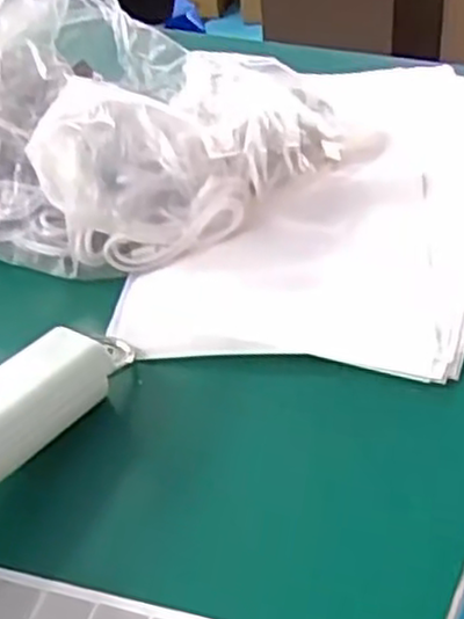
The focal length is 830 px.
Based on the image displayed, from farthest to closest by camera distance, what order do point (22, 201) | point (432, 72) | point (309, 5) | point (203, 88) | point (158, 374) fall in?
point (309, 5) > point (432, 72) > point (203, 88) > point (22, 201) > point (158, 374)

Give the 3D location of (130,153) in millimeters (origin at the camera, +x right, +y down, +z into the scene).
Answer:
(-49, -75, 403)

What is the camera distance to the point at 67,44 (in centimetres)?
57.9

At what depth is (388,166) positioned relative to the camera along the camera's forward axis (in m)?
0.473

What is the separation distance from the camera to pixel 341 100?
1.711ft

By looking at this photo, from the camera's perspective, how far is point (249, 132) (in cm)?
44.4

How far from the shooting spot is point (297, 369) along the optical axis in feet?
1.216

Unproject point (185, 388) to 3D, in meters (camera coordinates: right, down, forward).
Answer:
(-0.021, 0.036, 0.374)

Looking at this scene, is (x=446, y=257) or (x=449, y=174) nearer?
(x=446, y=257)

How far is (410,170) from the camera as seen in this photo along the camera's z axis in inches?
18.29

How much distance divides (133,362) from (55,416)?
56 mm

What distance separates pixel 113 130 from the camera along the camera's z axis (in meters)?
0.396

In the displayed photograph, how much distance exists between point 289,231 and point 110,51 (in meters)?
0.213

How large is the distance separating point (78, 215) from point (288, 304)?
4.39 inches

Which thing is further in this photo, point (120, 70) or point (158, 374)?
point (120, 70)

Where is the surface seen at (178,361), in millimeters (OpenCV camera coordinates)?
(-25, 24, 382)

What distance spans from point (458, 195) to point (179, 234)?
0.152 m

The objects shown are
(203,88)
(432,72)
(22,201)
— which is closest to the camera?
(22,201)

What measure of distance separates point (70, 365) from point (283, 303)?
10.5cm

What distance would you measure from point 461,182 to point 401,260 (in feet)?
0.235

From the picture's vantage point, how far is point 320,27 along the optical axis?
6.353 feet

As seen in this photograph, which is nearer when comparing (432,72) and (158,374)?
(158,374)

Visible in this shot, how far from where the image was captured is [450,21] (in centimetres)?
198.3
